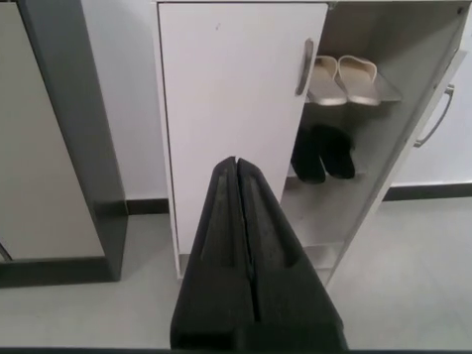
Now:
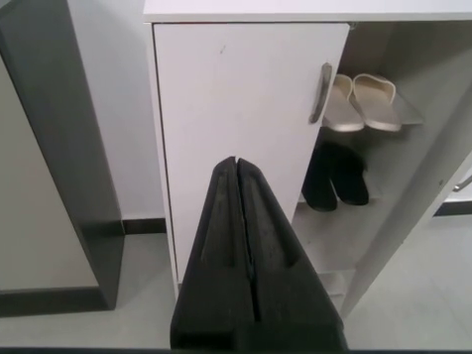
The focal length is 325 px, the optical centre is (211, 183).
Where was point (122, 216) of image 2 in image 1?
[126, 197]
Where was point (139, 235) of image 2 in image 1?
[142, 215]
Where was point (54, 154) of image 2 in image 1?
[67, 125]
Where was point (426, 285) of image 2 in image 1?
[413, 260]
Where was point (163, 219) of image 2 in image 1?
[166, 200]
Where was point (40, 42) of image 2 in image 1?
[56, 23]
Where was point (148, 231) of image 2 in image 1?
[151, 212]
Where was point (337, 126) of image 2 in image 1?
[322, 100]
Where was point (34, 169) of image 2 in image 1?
[50, 138]
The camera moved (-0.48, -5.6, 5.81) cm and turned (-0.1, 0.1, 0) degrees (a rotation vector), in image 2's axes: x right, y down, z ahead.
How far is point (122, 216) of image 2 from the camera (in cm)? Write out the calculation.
Match in image 1: (126, 197)
Lens distortion: small
Without the rotation = (126, 197) rotated by (0.1, -0.1, 0) degrees = (125, 196)
Shift in y = 196 - 216 = -20 px
Pixels from centre = 196 - 183 = 13 px
Depth = (focal length · move down - pixels from centre · move ahead) / shift = (325 · (-5.6) - 13 · 5.81) / (-20) = (-1820 - 75.53) / (-20) = -1895.53 / (-20) = 94.8 cm
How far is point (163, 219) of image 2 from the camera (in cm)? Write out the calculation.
Match in image 1: (166, 200)
Lens distortion: small
Without the rotation = (166, 200) rotated by (0.1, -0.1, 0) degrees = (165, 199)
Shift in y = 199 - 219 = -20 px
Pixels from centre = 199 - 183 = 16 px
Depth = (focal length · move down - pixels from centre · move ahead) / shift = (325 · (-5.6) - 16 · 5.81) / (-20) = (-1820 - 92.96) / (-20) = -1912.96 / (-20) = 95.6 cm
